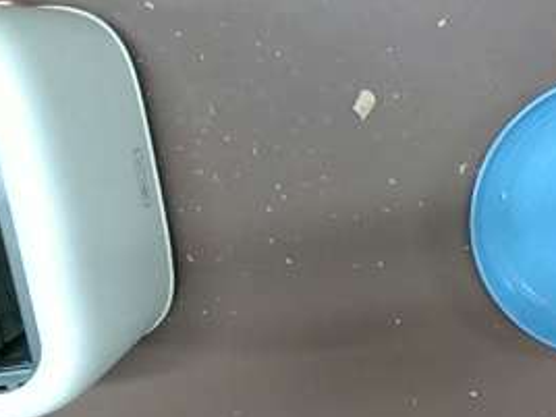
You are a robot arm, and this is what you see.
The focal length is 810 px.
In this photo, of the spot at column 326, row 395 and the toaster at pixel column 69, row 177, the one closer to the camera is the toaster at pixel column 69, row 177.
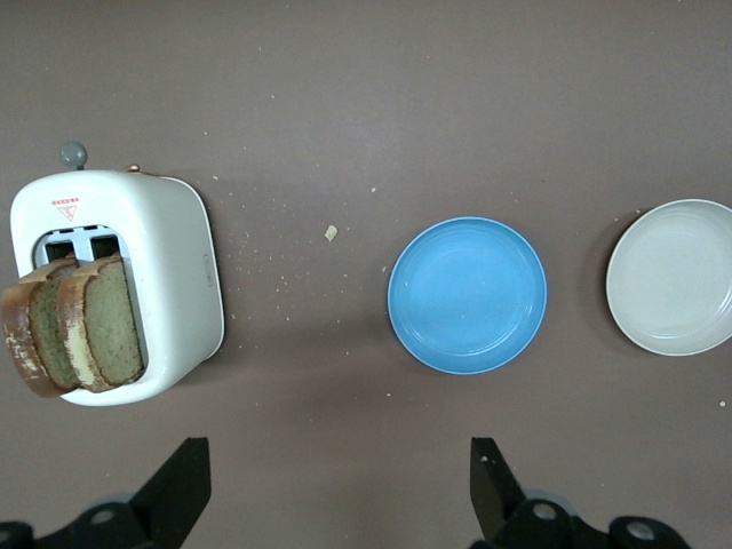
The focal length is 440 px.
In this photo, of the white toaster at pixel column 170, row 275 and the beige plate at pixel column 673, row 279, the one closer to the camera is the white toaster.
